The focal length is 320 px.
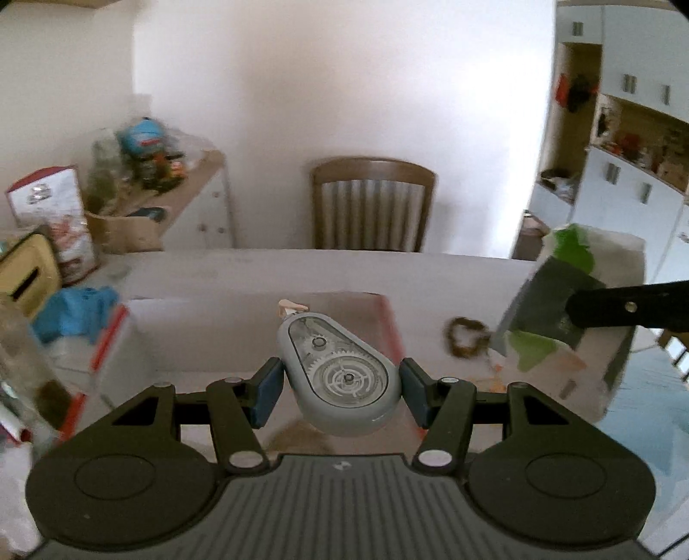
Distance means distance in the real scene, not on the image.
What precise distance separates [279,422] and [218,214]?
0.89 meters

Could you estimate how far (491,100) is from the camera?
99.0cm

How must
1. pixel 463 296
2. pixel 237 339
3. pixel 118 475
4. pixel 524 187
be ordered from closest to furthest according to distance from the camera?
pixel 118 475
pixel 237 339
pixel 463 296
pixel 524 187

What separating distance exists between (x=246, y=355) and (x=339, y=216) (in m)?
0.89

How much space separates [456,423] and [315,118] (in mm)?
1138

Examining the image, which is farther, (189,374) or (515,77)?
(515,77)

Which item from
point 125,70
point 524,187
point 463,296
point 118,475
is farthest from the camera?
point 524,187

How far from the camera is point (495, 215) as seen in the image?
129.7 cm

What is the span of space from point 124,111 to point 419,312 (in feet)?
3.75

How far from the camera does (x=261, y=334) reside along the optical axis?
13.04 inches

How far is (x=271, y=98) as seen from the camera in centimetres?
95.4

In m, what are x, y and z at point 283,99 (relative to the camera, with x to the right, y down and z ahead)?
(-0.201, -0.644, 0.963)

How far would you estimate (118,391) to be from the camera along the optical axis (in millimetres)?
246

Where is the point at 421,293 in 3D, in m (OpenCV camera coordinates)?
(0.126, 0.010, 0.500)

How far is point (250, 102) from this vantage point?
37.58 inches

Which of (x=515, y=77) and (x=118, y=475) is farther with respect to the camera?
(x=515, y=77)

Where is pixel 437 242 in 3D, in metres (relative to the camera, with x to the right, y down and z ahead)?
(0.418, -0.196, 1.353)

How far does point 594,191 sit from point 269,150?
2359 millimetres

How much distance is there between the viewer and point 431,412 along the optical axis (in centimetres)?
9.7

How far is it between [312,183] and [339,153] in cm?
17.1

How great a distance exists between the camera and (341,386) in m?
0.13

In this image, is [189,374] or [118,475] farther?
[189,374]

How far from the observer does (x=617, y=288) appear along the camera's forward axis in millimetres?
108
